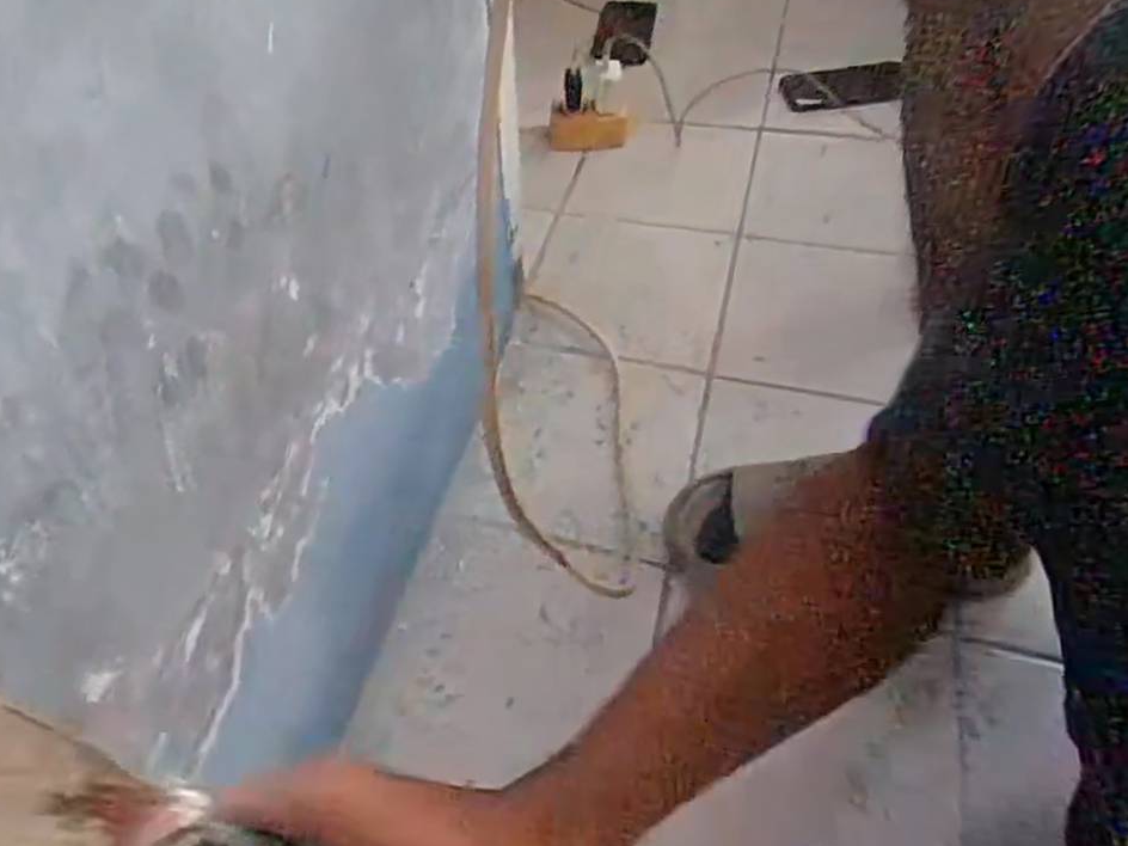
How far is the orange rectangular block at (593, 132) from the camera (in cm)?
104.6
